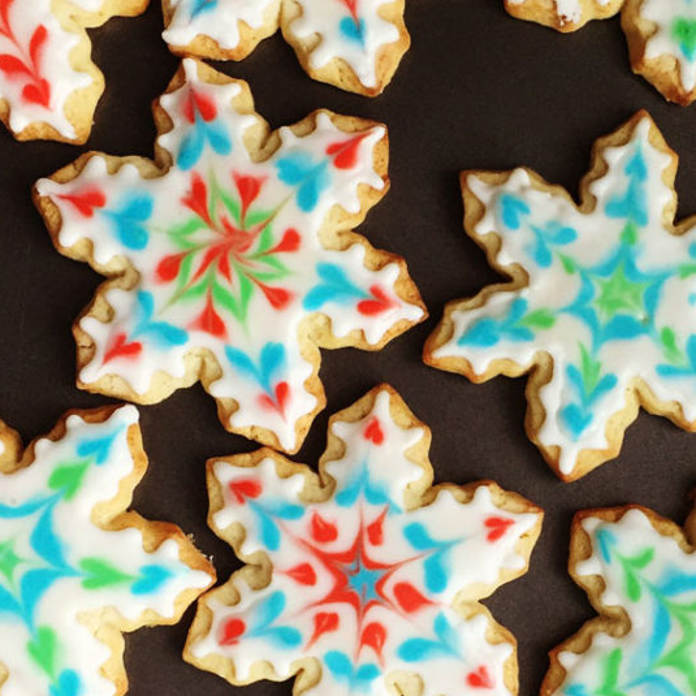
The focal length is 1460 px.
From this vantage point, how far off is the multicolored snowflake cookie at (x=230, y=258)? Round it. 32 cm
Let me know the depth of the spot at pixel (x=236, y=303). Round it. 32 cm
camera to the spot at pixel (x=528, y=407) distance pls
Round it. 33 cm
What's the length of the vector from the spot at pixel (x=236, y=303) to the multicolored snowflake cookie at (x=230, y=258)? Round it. 1 cm
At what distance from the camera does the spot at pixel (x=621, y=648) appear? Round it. 32 cm
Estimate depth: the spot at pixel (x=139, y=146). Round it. 33 cm
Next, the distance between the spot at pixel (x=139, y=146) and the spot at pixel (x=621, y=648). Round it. 15 cm
